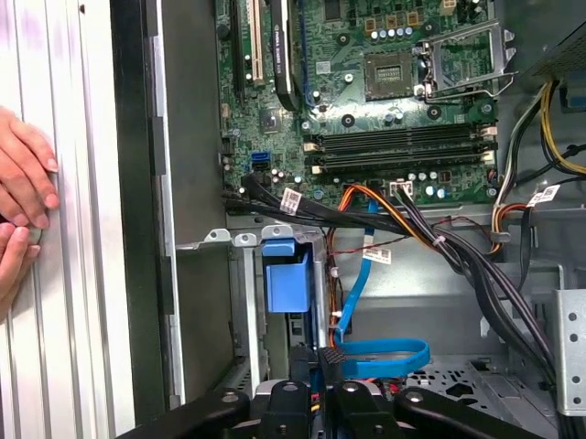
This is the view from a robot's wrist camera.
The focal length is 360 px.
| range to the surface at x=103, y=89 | 39.3 cm |
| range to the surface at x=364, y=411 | 10.2 cm |
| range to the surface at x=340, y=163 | 31.9 cm |
